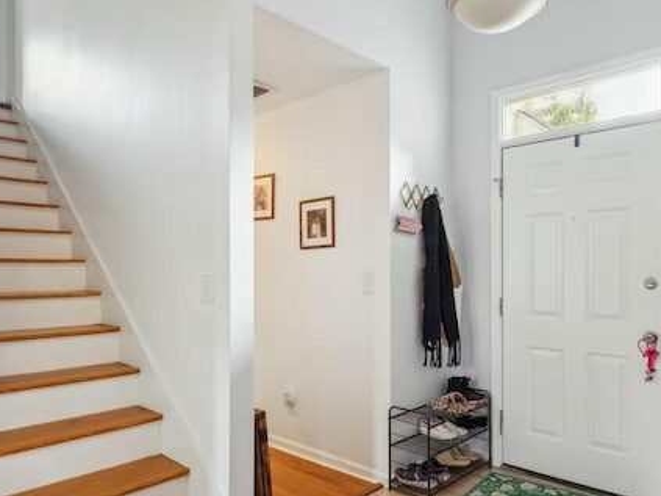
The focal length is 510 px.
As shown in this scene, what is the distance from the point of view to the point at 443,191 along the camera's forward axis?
3285mm

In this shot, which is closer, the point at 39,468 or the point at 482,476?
the point at 39,468

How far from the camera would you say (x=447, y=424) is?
9.60 feet

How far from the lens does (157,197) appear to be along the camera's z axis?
259 cm

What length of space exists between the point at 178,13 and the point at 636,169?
236 centimetres

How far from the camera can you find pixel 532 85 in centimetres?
301

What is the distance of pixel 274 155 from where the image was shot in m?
3.62

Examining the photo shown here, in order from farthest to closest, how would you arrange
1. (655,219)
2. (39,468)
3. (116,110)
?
(116,110) → (655,219) → (39,468)

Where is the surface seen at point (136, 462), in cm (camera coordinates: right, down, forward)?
(-86, 96, 231)

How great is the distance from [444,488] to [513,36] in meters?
2.69

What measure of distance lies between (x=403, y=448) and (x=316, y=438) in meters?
0.60

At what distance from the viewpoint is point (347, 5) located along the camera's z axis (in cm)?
271

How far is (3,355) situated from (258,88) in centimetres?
199

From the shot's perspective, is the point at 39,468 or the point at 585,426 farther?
the point at 585,426

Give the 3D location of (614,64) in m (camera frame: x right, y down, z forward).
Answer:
(1.53, -0.98, 2.69)

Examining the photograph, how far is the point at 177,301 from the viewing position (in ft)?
7.93

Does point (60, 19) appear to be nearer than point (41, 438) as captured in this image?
No

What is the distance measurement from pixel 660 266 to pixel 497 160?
111 centimetres

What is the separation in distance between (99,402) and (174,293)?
24.7 inches

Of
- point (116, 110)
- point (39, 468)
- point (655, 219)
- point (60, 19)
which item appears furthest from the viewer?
point (60, 19)

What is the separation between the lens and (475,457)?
3.04 metres

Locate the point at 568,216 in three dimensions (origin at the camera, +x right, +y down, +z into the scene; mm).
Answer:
(1348, -177, 2811)

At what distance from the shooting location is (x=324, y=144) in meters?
3.27
